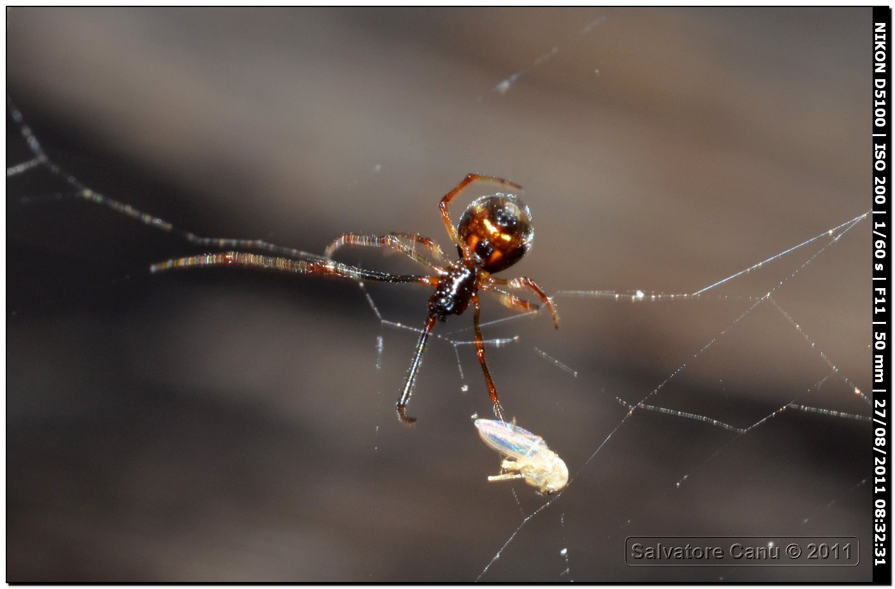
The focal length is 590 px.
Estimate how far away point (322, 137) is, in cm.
2.9
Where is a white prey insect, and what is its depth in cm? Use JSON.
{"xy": [523, 456], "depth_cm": 1.7}
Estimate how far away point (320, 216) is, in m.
0.030
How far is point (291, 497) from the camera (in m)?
0.029
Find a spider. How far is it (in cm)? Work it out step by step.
Location: (451, 281)
Opposite edges: (154, 270), (534, 281)
Span in pixels = sqrt((534 - 154)^2 + (281 - 270)^2) = 380 px
Actual span: about 1.3 cm
Distance = focal length * actual span / span in pixels = 590 * 1.3 / 380 = 2.0 cm
